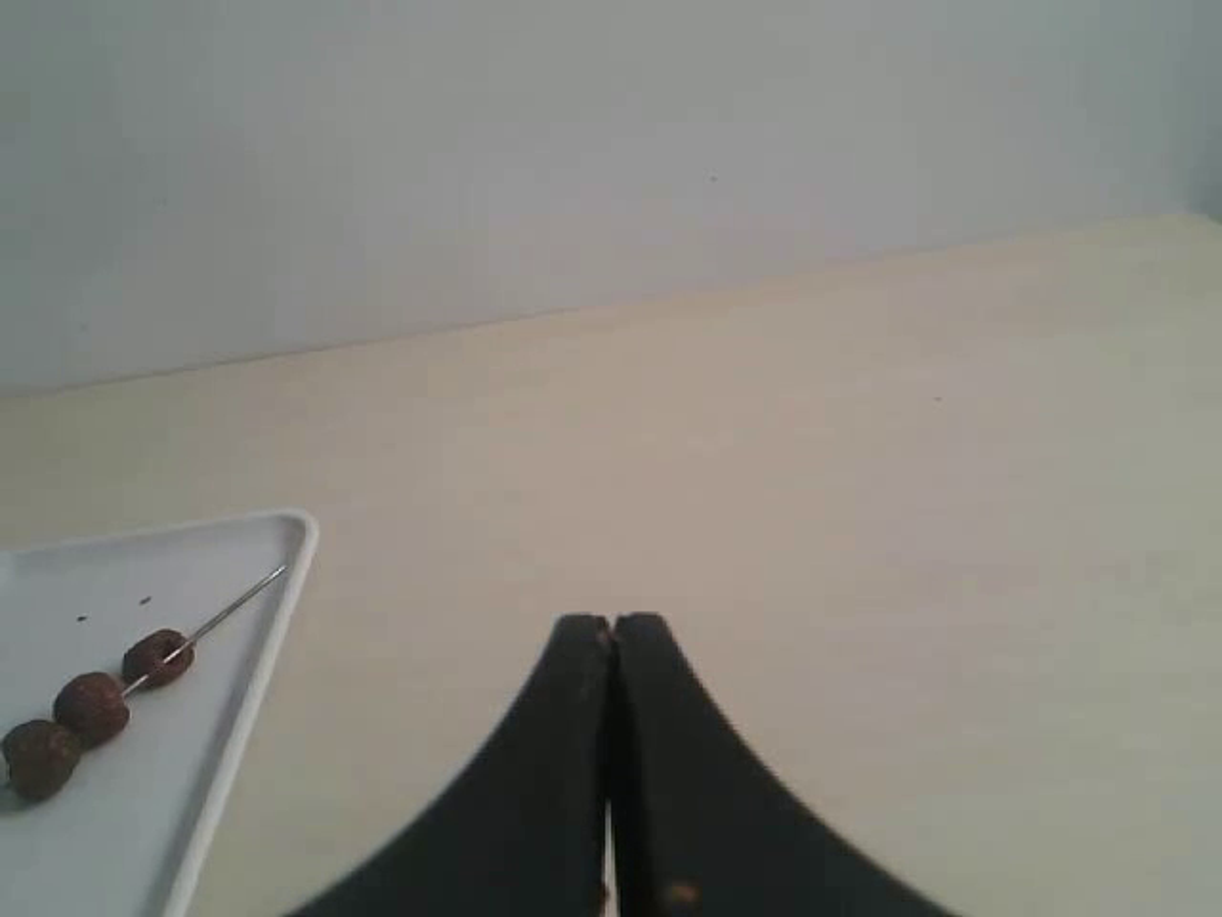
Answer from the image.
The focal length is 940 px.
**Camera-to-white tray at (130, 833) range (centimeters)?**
34.5

